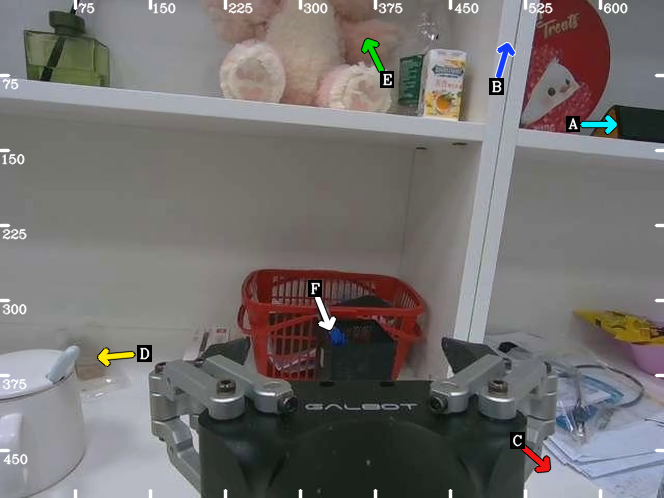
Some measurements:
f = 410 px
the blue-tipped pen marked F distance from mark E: 0.36 metres
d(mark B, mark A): 0.30 metres
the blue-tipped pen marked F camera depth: 0.46 metres
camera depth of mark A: 0.59 metres
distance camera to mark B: 0.41 metres
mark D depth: 0.54 metres
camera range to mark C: 0.42 metres
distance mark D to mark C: 0.55 metres
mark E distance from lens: 0.52 metres
